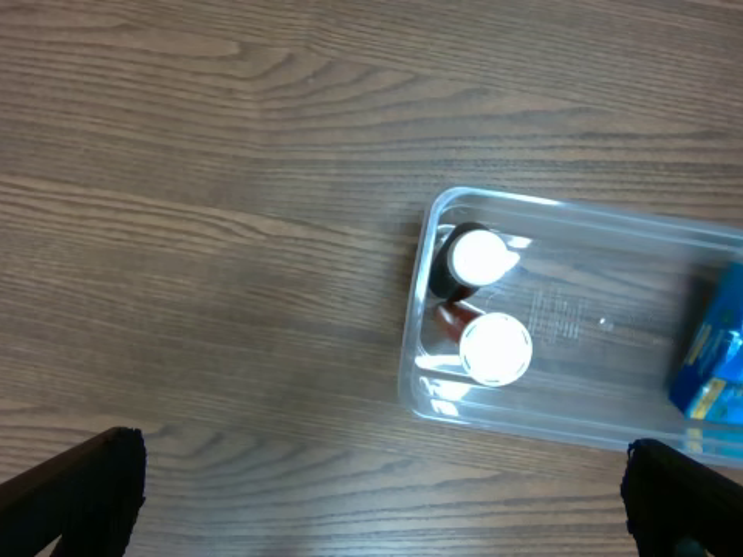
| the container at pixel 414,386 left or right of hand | right |
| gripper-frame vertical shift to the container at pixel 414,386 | down 162 mm |
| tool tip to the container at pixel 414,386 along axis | 229 mm |
